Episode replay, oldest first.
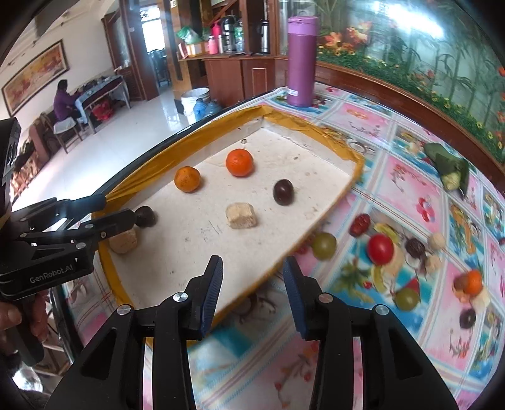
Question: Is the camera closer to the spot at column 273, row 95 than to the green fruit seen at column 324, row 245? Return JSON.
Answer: {"estimate": false}

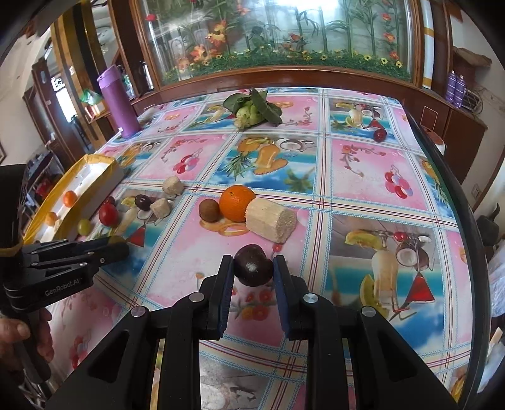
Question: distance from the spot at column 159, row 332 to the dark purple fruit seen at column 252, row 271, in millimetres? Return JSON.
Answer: {"estimate_mm": 65}

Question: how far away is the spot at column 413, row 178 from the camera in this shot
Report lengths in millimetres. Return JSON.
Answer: {"estimate_mm": 185}

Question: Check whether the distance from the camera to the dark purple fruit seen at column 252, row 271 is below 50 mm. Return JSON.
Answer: {"estimate": false}

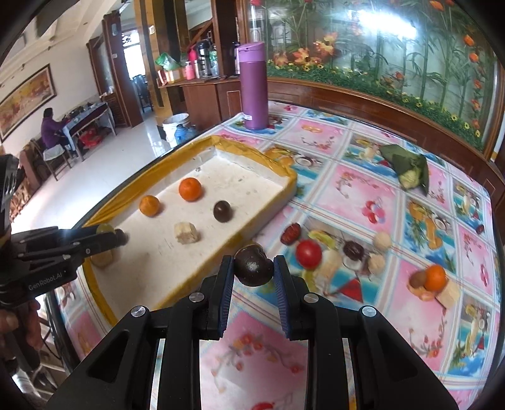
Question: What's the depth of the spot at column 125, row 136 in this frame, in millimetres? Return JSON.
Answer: {"estimate_mm": 2644}

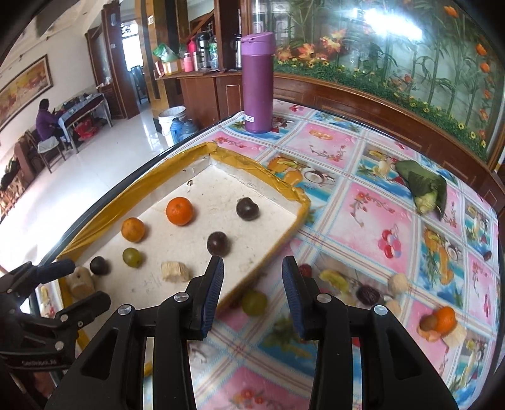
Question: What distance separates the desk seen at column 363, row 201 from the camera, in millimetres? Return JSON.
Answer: {"estimate_mm": 257}

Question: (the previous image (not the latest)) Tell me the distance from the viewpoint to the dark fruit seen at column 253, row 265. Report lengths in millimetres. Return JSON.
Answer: {"estimate_mm": 114}

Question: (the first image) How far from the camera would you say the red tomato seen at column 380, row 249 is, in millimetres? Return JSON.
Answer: {"estimate_mm": 151}

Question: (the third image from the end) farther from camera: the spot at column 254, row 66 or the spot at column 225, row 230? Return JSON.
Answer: {"estimate": "spot at column 254, row 66"}

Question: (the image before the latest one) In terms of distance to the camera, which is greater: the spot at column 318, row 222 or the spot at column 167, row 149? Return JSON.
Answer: {"estimate": "spot at column 167, row 149"}

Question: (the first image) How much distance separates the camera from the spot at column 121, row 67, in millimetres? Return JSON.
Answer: {"estimate_mm": 2403}

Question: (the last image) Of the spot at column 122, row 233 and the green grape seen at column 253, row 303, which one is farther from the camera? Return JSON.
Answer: {"estimate": "spot at column 122, row 233"}

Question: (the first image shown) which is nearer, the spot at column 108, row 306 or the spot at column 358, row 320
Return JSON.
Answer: {"estimate": "spot at column 358, row 320"}

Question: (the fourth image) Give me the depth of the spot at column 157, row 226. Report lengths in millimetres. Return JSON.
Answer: {"estimate_mm": 237}

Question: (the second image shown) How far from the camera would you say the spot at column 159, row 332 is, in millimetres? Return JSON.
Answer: {"estimate_mm": 61}

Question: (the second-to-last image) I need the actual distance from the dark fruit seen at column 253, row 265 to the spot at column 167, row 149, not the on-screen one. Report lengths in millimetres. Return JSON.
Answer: {"estimate_mm": 2288}

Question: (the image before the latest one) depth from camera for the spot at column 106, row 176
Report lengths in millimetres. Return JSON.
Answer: {"estimate_mm": 1837}

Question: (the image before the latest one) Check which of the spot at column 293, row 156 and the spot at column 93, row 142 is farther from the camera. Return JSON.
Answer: {"estimate": "spot at column 93, row 142"}

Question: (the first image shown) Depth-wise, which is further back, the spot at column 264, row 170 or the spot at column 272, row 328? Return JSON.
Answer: {"estimate": "spot at column 264, row 170"}

